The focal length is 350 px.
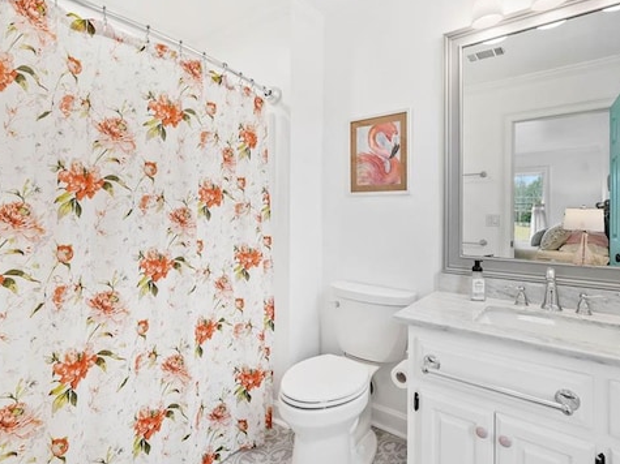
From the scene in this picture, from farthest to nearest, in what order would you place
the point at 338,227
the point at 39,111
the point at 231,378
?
1. the point at 338,227
2. the point at 231,378
3. the point at 39,111

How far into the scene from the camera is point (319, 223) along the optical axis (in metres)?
2.16

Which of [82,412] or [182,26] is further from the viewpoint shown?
[182,26]

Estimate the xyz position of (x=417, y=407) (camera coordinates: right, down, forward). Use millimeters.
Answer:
(404, 658, 1320)

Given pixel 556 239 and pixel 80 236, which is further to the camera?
pixel 556 239

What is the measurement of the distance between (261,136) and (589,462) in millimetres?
1837

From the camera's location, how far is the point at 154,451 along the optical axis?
1430 millimetres

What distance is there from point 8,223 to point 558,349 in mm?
1662

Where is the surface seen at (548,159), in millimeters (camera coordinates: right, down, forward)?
(1015, -309, 1447)

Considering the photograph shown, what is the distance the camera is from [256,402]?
6.17ft

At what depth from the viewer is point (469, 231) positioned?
5.39 feet

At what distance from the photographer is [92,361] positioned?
124cm

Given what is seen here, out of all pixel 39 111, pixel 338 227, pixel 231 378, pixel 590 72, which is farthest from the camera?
pixel 338 227

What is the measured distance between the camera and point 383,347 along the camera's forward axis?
1.76 metres

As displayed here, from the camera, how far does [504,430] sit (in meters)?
1.15

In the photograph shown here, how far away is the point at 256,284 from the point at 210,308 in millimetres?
307

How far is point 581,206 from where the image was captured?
4.54ft

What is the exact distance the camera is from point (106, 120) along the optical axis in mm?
1236

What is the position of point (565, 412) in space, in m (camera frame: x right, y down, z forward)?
(0.76, 0.54, 1.03)

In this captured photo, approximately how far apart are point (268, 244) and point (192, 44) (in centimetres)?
157

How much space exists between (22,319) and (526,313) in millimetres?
1776

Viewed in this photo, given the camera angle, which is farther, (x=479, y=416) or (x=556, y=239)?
(x=556, y=239)

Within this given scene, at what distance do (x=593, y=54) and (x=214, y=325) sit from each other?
1.98 m
